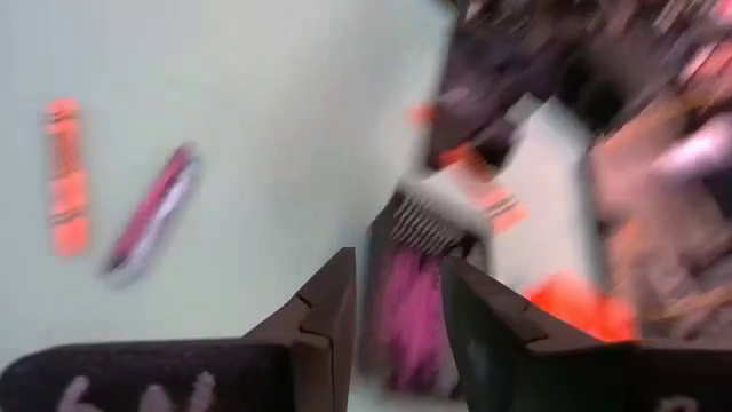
> If you push the orange crayon at x=66, y=173 sideways from its right side, as seen from the camera, does it move toward the gripper or away from the gripper?
Away from the gripper
> Swinging the camera left or right: which one points it more at the orange crayon at x=66, y=173?
Left
> Would a gripper entering from the left border of the photo reach the purple crayon at x=153, y=211 sooner than one entering from the right border?
Yes
